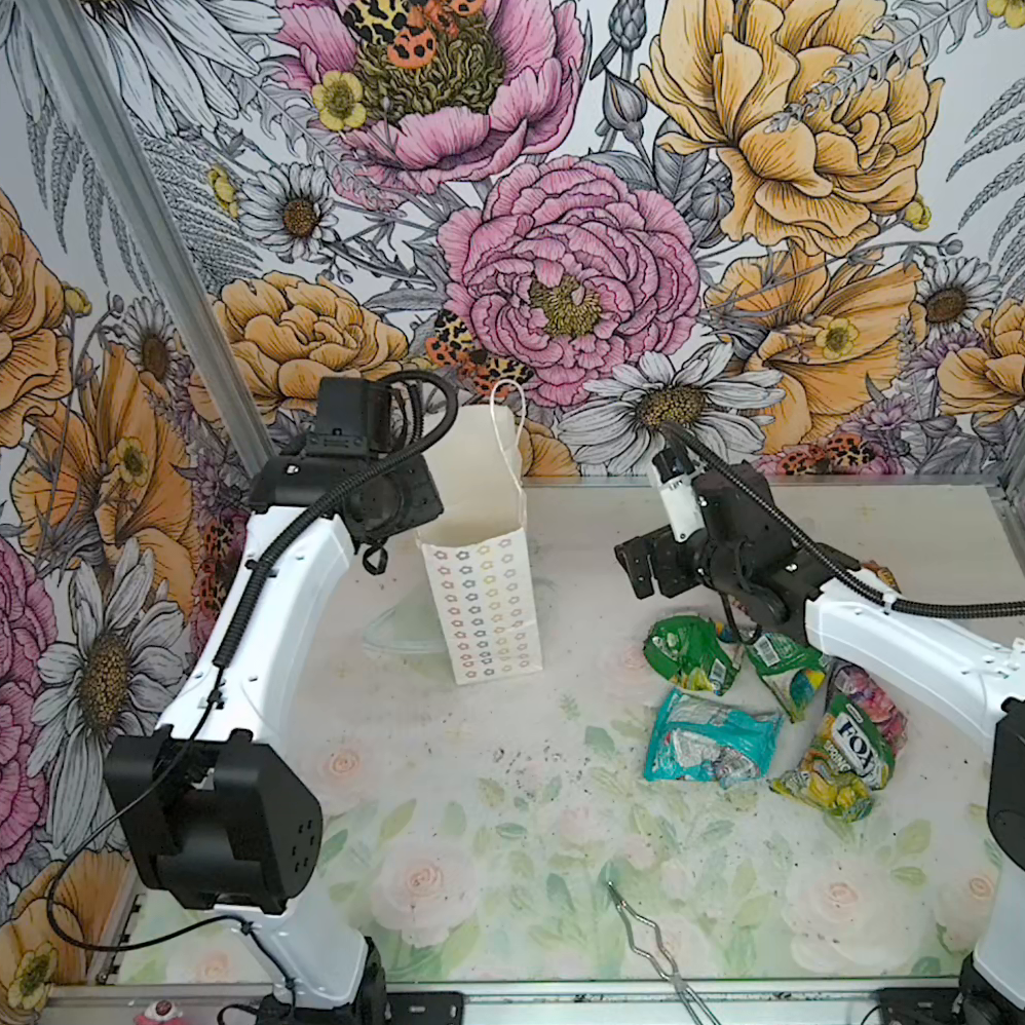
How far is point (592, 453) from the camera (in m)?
1.236
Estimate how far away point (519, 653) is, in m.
0.967
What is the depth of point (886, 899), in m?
0.842
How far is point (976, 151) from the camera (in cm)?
89.5
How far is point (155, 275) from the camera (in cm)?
95.0
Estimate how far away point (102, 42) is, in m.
0.801
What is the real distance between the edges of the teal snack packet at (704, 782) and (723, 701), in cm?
9.7
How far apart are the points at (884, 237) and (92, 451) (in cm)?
95.2
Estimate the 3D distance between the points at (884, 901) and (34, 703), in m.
0.888
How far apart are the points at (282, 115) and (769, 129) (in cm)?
54.0
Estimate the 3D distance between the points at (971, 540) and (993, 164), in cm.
52.0
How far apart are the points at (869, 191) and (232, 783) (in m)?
0.908
